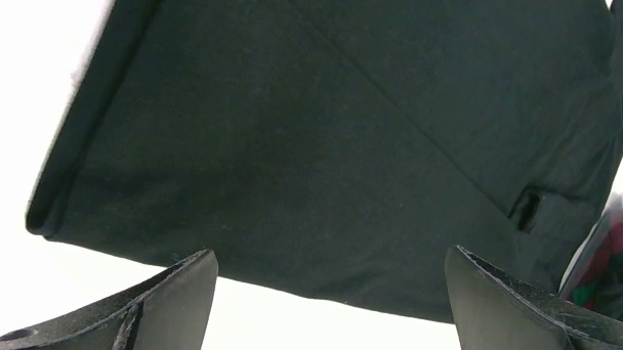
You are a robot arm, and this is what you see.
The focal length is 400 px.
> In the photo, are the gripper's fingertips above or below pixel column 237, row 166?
below
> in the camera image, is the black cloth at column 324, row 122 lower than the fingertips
no
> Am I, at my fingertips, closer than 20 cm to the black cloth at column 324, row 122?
yes
